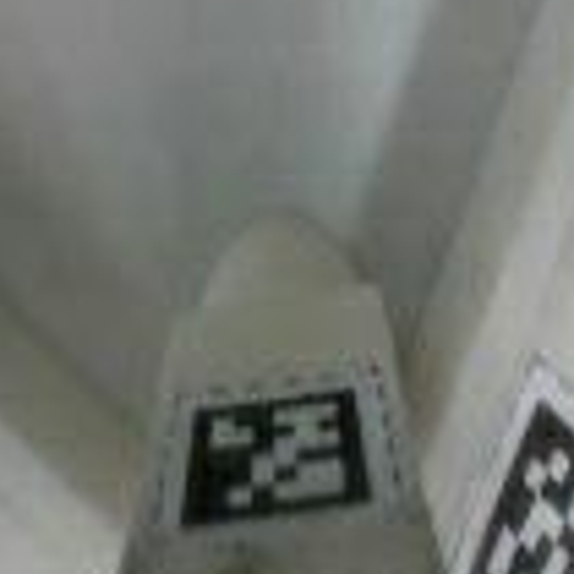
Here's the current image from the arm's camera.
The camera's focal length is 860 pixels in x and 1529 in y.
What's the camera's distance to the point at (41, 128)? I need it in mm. about 150 millimetres
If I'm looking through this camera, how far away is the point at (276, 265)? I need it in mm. about 145 millimetres
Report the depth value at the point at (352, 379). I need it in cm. about 10.9 centimetres
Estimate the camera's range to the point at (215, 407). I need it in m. about 0.107 metres
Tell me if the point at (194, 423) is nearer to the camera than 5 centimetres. nope
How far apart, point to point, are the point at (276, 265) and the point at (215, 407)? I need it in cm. about 4.1 centimetres
